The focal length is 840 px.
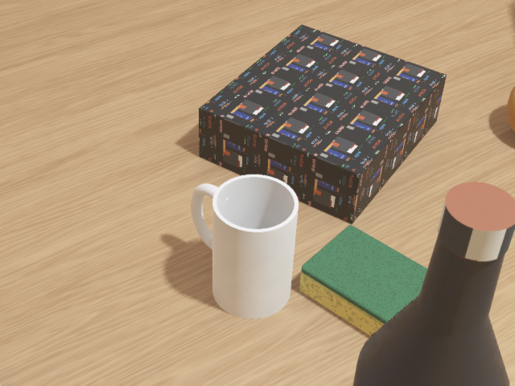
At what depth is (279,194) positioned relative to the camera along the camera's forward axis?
66.5cm

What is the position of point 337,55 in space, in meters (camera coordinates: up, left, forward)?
(0.144, -0.084, 0.875)

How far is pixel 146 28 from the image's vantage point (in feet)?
3.342

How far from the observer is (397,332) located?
15.42 inches

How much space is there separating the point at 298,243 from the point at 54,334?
226 millimetres

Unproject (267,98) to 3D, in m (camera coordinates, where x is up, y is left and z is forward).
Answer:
(0.092, -0.010, 0.811)

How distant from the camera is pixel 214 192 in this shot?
2.187 feet

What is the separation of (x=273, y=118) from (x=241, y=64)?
198mm

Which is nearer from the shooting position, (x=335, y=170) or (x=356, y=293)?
(x=356, y=293)

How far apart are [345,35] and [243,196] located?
0.417 metres

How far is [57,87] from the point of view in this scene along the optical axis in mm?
918

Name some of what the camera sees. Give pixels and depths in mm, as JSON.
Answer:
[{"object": "sponge", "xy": [361, 279], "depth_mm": 678}, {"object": "box", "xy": [322, 119], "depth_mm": 788}]

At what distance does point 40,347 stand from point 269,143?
0.892 ft

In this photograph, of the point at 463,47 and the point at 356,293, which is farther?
the point at 463,47

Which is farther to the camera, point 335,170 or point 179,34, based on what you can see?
point 179,34

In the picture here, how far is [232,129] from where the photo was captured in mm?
786

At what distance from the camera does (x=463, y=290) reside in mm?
353

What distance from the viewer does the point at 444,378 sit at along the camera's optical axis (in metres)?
0.377
